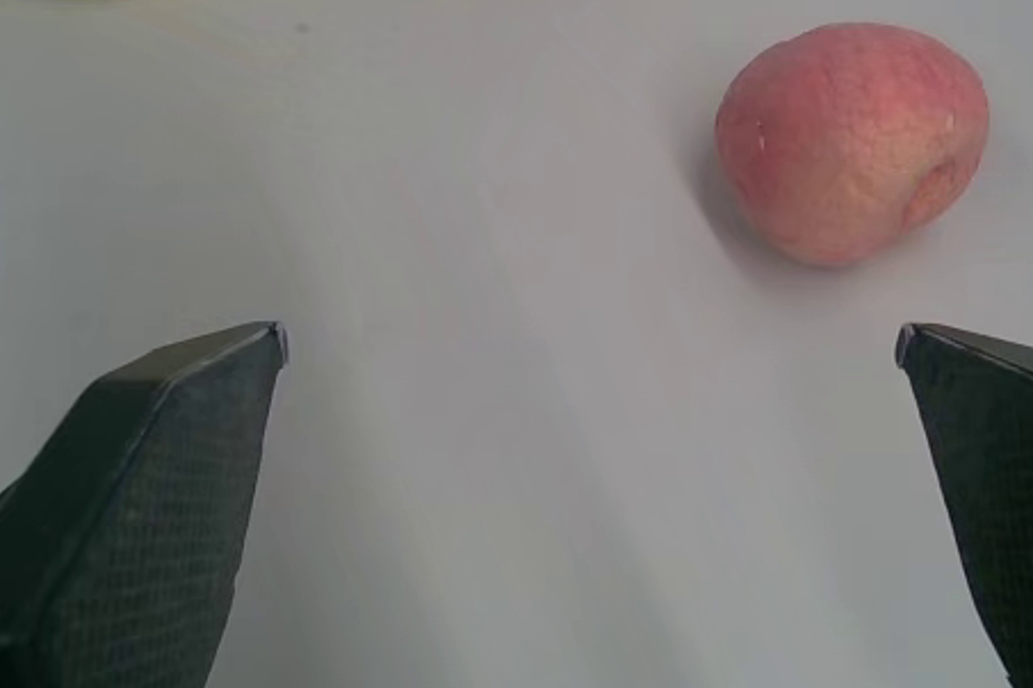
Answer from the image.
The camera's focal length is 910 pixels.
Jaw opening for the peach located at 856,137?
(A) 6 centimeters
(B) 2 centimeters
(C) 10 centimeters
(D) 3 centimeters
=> A
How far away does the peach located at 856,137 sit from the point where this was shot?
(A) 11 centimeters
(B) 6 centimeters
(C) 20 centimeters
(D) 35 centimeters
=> C
